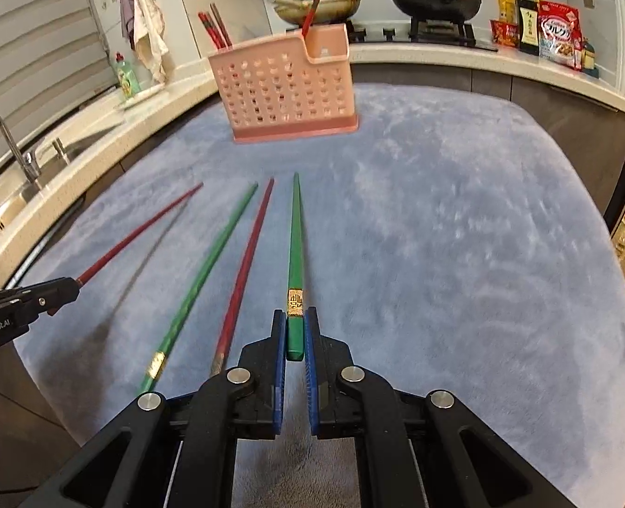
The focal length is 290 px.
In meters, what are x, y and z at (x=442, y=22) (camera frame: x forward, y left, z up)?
(0.656, -0.450, 0.763)

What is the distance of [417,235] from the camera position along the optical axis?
220 mm

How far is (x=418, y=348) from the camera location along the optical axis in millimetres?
160

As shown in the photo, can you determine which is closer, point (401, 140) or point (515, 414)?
point (515, 414)

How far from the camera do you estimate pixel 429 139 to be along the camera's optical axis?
323mm

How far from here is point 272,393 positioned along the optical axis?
0.08m

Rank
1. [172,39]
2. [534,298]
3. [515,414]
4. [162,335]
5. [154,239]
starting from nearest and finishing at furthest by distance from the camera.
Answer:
1. [515,414]
2. [534,298]
3. [162,335]
4. [154,239]
5. [172,39]

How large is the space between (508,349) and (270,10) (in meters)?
1.51

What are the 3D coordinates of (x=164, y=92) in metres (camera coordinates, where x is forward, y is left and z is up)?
(0.693, 0.442, 0.489)

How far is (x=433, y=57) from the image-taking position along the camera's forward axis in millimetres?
560

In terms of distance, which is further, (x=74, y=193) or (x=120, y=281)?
(x=74, y=193)

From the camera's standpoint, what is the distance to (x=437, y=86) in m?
0.62

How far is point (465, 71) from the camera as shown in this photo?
56.2cm

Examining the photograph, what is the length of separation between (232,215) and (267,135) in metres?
0.17

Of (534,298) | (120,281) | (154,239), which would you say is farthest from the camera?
(154,239)

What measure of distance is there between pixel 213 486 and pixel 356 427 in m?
0.04

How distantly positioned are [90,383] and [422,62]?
33.82 inches

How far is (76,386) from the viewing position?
161mm

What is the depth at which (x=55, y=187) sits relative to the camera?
13.26 inches

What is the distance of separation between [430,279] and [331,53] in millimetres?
326

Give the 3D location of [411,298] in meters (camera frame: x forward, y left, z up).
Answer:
(0.184, -0.066, -0.030)

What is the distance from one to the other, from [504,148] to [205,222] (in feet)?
1.21
